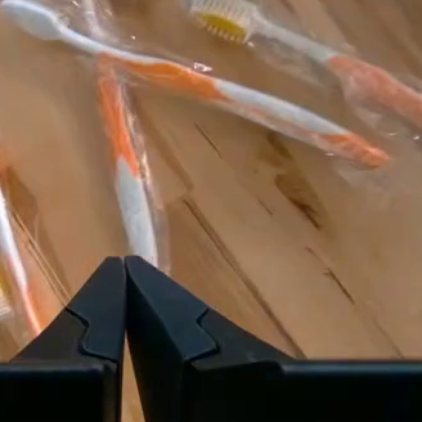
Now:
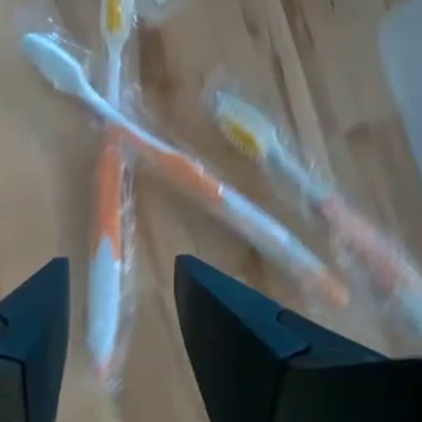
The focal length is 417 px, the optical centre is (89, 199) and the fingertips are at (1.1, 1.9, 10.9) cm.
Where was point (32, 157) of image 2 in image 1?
[44, 108]
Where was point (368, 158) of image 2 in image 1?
[376, 2]
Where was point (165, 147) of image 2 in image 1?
[148, 60]
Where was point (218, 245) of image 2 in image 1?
[235, 138]
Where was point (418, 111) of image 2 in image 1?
out of view
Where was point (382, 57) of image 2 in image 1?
out of view
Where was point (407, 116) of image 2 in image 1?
out of view
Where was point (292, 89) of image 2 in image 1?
out of view
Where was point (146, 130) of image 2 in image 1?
[127, 50]
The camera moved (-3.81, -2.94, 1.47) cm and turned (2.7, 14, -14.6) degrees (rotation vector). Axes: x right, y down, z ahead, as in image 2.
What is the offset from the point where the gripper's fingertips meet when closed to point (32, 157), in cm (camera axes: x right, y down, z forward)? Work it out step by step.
Match in image 1: (44, 108)
Lens distortion: small
Without the rotation = (44, 108) rotated by (-2.7, -14, 14.6) degrees = (-38, 102)
Disparity in x = -38 - 32 = -70 px
Pixels from centre = -38 - 89 = -127 px
Depth = (focal length * move right - pixels from centre * move ahead) / disparity = (417 * (-3.81) - (-127) * 1.47) / (-70) = (-1588.77 - (-186.69)) / (-70) = -1402.08 / (-70) = 20.0 cm
Right of the camera = (x - centre x) * depth / focal length = (32 - 89) * 20.0 / 417 = -2.7 cm
Down from the camera = (y - centre y) * depth / focal length = (157 - 199) * 20.0 / 417 = -2.0 cm
From the fingertips = (right, down, depth) - fingertips = (-2.7, -2.0, 20.0) - (1.1, 1.9, 10.9) = (-3.8, -3.9, 9.1) cm
Would the fingertips close on that exact spot? no
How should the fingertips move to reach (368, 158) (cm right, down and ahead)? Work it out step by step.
Match in image 1: (376, 2)
Lens distortion: small
Without the rotation = (376, 2) rotated by (-2.7, -14, 14.6) degrees = (273, 104)
Disparity in x = 273 - 368 = -95 px
Pixels from centre = 273 - 89 = 184 px
Depth = (focal length * move right - pixels from centre * move ahead) / disparity = (417 * (-3.81) - 184 * 1.47) / (-95) = (-1588.77 - 270.48) / (-95) = -1859.25 / (-95) = 19.6 cm
Right of the camera ~ 13.3 cm
Down from the camera ~ -1.9 cm
From the fingertips = (right, down, depth) - fingertips = (13.3, -1.9, 19.6) - (1.1, 1.9, 10.9) = (12.2, -3.8, 8.7) cm
Would the fingertips close on that exact spot? no
